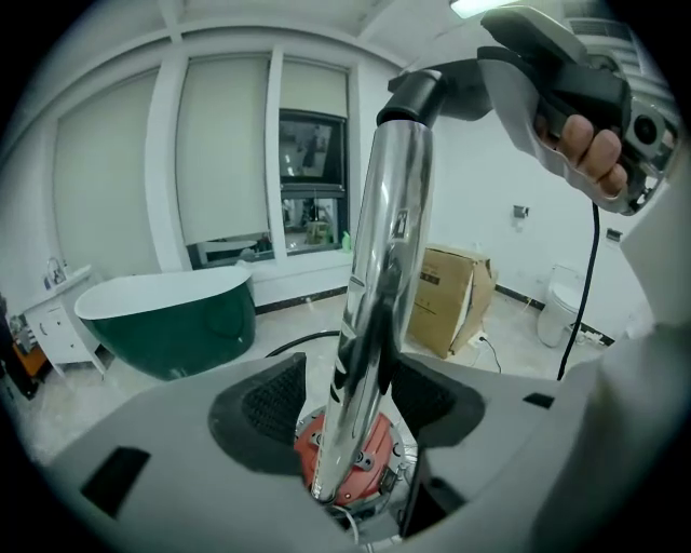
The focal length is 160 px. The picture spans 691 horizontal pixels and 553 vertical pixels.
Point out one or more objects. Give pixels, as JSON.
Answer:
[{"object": "chrome vacuum wand", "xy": [378, 282]}, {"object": "black collar", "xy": [416, 96]}, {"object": "dark green bathtub", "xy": [163, 325]}]

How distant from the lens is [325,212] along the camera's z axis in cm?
169.4

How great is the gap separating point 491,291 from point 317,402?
1.454 meters

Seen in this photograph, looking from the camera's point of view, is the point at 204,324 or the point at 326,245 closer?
the point at 204,324

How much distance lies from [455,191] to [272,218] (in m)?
2.270

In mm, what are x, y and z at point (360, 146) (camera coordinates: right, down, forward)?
(118, -1231, 1341)

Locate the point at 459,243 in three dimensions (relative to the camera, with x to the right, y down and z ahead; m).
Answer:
(1.533, -0.414, 1.975)

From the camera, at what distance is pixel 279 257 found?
4.492ft

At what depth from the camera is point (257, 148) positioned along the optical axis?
107.2 cm

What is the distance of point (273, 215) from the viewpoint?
4.063 feet

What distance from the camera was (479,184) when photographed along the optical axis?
155.1 cm

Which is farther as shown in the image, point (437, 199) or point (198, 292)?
point (437, 199)

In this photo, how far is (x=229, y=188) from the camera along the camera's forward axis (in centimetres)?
108.8

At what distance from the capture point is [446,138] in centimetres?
169.2

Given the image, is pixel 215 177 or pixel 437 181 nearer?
pixel 215 177

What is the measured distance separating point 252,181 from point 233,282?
852 mm

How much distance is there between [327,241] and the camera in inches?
71.93

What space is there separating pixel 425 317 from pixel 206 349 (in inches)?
53.80
